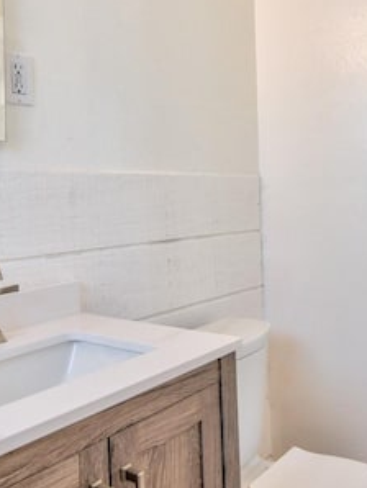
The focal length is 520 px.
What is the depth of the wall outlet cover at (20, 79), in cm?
111.6
